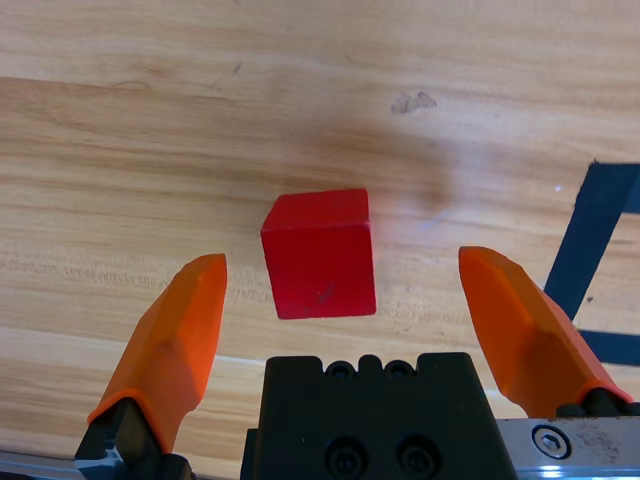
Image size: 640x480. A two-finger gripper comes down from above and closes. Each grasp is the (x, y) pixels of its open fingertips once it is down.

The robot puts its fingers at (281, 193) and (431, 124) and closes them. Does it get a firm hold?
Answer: No

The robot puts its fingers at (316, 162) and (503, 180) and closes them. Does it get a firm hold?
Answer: No

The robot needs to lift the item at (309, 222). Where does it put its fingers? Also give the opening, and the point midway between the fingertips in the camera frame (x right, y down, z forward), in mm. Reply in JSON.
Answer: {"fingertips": [[257, 244], [398, 236]], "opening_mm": 62, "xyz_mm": [3, -1, 174]}

